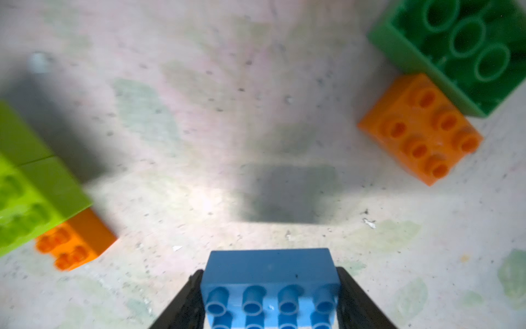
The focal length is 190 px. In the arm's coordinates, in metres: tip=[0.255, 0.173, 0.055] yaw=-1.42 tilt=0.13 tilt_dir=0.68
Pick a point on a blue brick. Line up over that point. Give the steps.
Blue brick: pixel (270, 267)
Going straight down, the gripper lands at: (266, 275)
Error right in the picture ~ 0.003 m
Error up in the picture ~ 0.013 m
Picture right, in the arm's axes = (cos(yaw), sin(yaw)) = (cos(-1.42), sin(-1.42)) = (0.150, -0.989)
Picture up, in the arm's axes = (-sin(yaw), cos(yaw)) = (0.989, 0.150)
Move = error right * picture right + error up * picture up = 0.003 * (0.150, -0.989) + 0.013 * (0.989, 0.150) = (0.013, -0.001) m
Target = tip + move = (0.255, 0.173) + (0.013, -0.001) = (0.268, 0.172) m
Distance to move = sqrt(0.013**2 + (-0.001)**2) = 0.013 m
Already lined up (within 0.02 m)? 0.013 < 0.02, so yes
